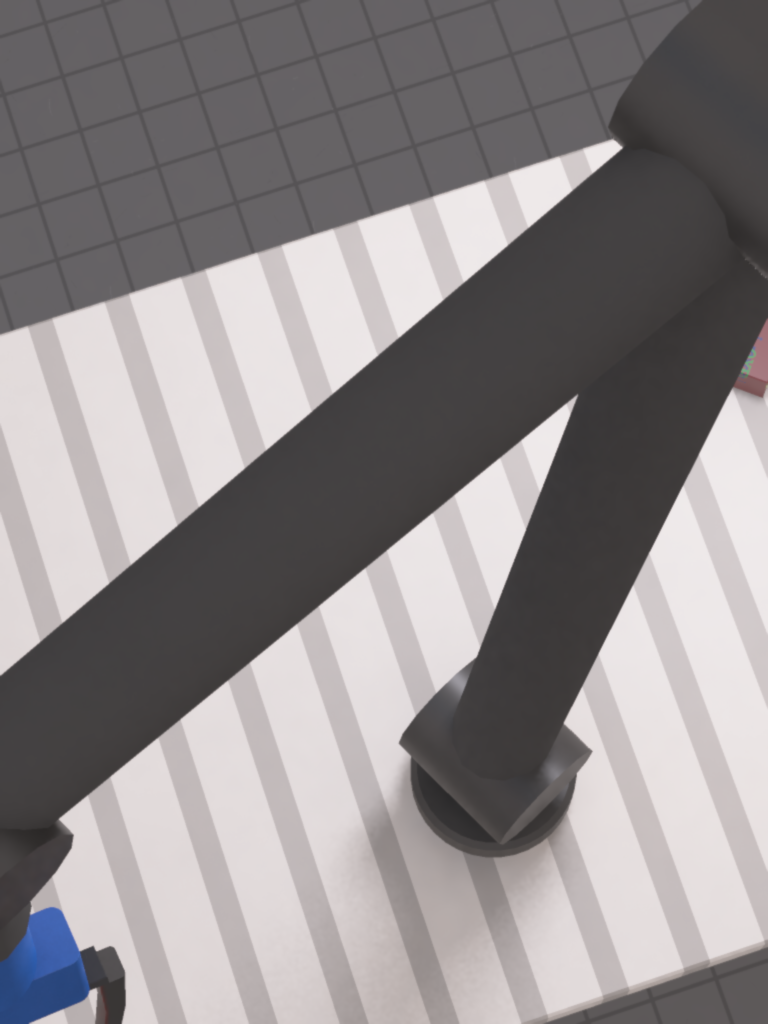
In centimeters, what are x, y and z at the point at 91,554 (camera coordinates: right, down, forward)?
(-18.1, 2.6, 178.9)

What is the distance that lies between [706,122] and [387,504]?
0.18 m

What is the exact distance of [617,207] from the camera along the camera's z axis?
1.00 meters

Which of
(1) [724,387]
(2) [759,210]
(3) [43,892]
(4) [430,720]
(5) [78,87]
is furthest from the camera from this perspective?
(5) [78,87]

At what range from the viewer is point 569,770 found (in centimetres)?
163.5

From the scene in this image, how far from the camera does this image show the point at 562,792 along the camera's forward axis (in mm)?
1708

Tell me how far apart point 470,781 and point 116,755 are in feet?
1.83

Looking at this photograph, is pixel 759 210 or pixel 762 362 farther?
pixel 762 362

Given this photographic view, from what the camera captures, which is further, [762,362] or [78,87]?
[78,87]

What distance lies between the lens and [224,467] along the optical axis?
5.915 ft

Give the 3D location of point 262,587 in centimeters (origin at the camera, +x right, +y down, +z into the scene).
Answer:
(-4.4, 2.8, 105.5)

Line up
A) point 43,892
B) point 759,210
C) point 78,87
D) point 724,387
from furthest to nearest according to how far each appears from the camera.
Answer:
point 78,87 → point 43,892 → point 724,387 → point 759,210

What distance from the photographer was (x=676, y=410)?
115.2 centimetres

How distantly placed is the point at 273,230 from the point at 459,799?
1.15 m

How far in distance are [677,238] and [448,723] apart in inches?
26.43

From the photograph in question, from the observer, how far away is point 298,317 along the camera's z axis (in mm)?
1828

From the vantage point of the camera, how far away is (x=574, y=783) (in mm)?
1713

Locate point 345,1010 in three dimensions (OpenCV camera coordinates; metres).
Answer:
(-0.023, 0.295, 1.711)

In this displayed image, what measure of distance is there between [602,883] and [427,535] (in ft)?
0.79

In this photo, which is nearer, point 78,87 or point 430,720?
point 430,720

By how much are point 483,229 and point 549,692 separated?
0.46 metres

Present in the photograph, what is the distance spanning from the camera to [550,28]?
2.75 metres

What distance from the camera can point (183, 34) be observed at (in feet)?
9.04
